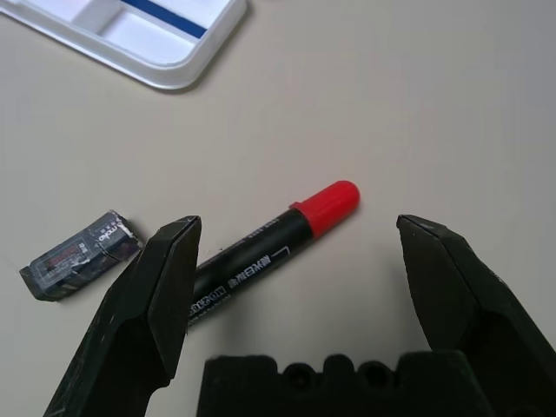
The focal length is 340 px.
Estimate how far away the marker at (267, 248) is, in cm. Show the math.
Actual span ≈ 1.9 cm
Endpoints: (255, 231), (279, 266)
Span in pixels = √((279 − 255)² + (266 − 231)²) = 42 px
Depth = focal length × actual span ÷ span in pixels = 340 × 1.9 ÷ 42 = 15.4 cm
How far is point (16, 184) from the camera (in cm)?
15.7
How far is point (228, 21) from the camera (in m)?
0.198
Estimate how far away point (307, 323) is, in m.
0.158
